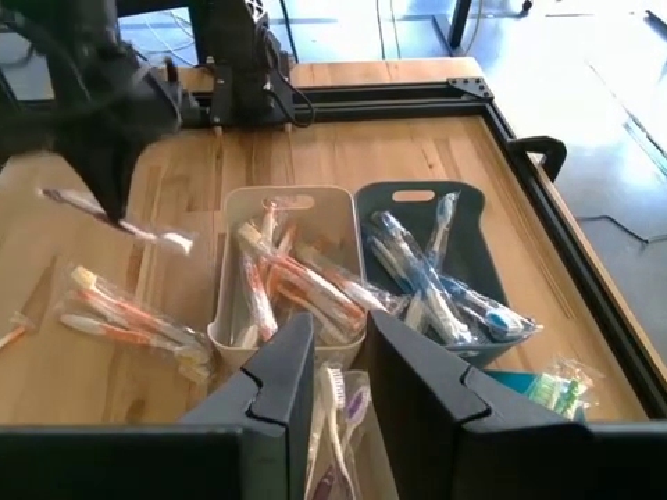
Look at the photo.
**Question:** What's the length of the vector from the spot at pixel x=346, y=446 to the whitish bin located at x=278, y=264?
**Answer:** Close to 7.1 inches.

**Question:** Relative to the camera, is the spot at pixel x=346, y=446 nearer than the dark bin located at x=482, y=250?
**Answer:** Yes

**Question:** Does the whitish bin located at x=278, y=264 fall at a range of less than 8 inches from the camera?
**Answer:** No

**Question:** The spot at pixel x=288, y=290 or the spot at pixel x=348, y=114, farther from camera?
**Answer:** The more distant is the spot at pixel x=348, y=114.

